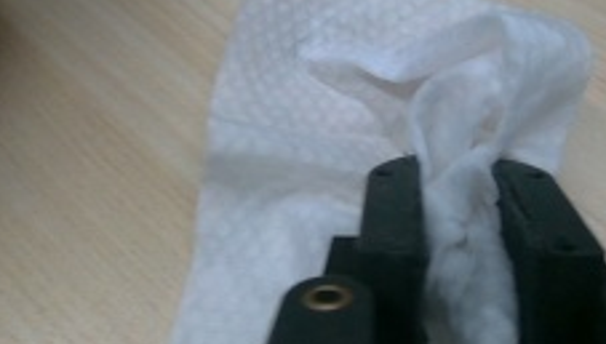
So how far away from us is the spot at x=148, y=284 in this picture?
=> 119 millimetres
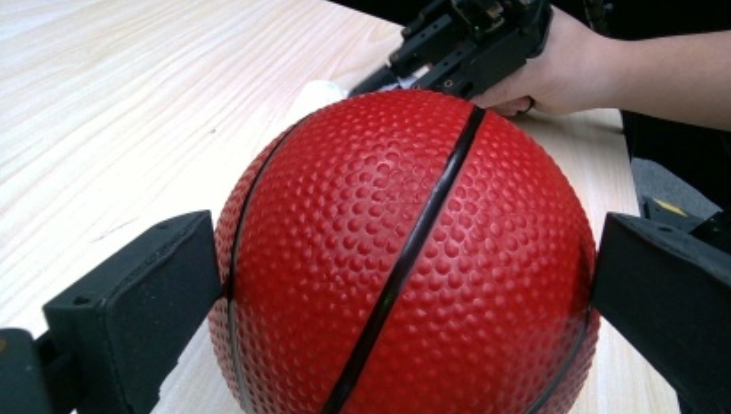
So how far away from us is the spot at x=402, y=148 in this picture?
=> 85 millimetres
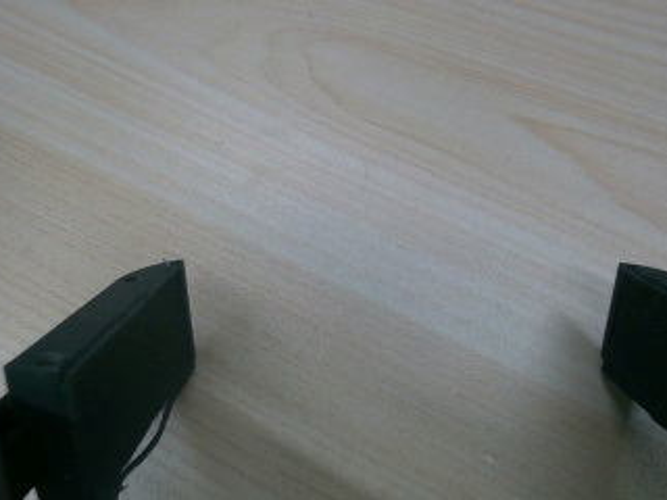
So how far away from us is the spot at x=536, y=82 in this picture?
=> 136 millimetres
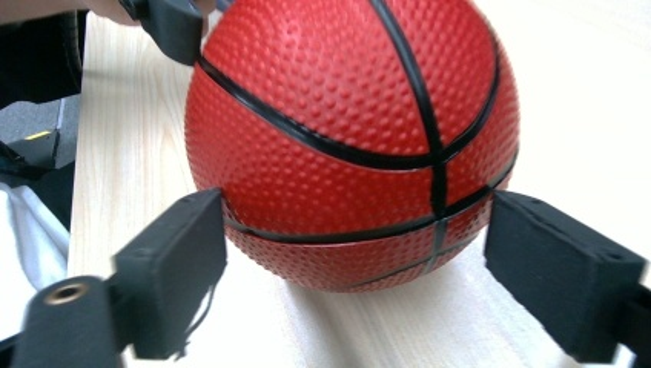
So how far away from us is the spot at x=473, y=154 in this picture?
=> 89 millimetres
